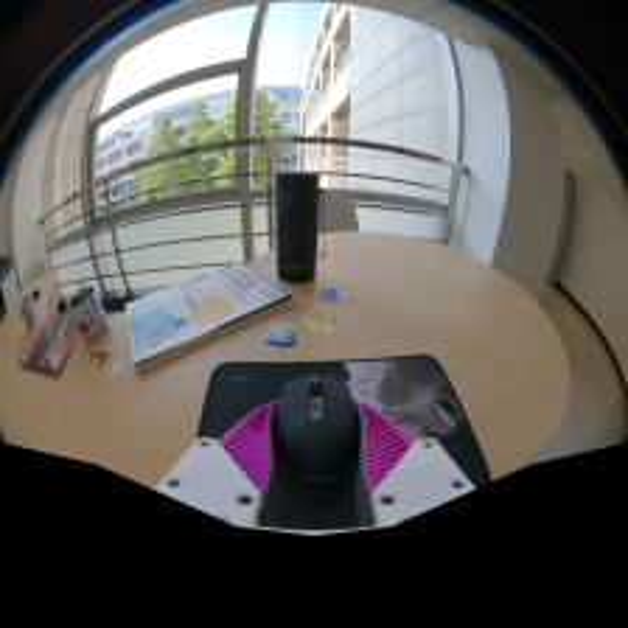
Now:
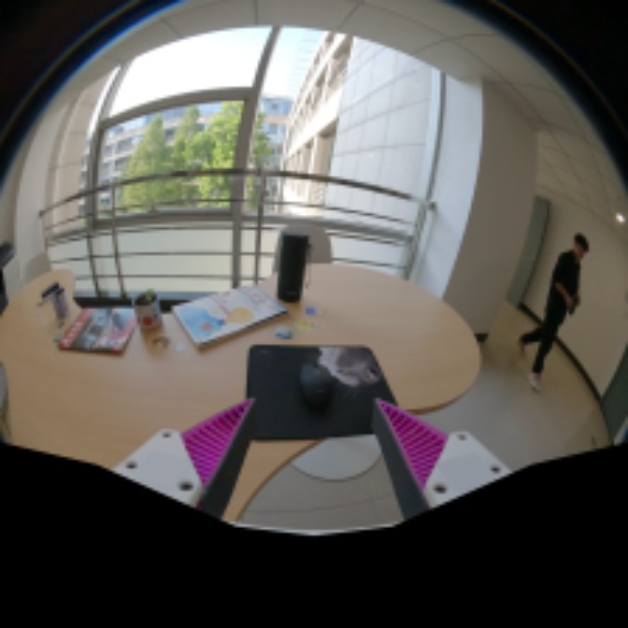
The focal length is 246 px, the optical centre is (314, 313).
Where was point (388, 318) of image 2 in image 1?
[450, 300]
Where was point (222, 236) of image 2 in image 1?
[230, 217]
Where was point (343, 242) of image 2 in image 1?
[369, 213]
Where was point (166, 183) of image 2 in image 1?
[162, 168]
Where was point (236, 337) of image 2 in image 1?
[201, 348]
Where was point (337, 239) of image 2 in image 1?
[363, 210]
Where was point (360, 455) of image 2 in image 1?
hidden
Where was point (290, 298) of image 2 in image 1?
[296, 277]
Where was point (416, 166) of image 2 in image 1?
[441, 130]
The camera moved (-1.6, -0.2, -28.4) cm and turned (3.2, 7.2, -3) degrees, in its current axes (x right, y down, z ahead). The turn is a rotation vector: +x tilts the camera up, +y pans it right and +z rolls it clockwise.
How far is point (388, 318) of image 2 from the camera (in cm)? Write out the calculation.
Same point in image 1: (450, 300)
Lens distortion: too large to triangulate
Depth by eye ≈ 76.6 cm
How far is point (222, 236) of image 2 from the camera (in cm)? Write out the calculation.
Same point in image 1: (230, 217)
Lens distortion: too large to triangulate
Depth by eye ≈ 173.4 cm
